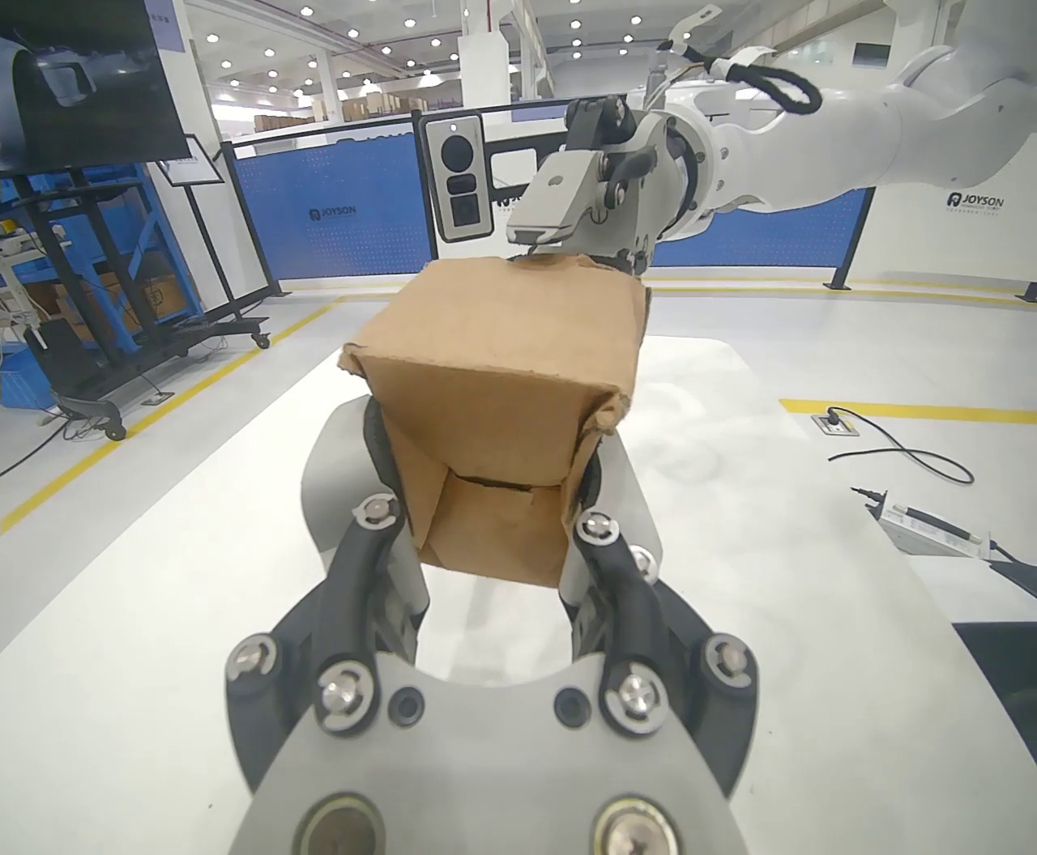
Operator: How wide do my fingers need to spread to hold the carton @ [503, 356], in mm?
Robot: 69 millimetres
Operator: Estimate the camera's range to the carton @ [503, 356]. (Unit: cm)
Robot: 10.1 centimetres
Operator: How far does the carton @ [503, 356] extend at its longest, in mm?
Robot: 112 millimetres
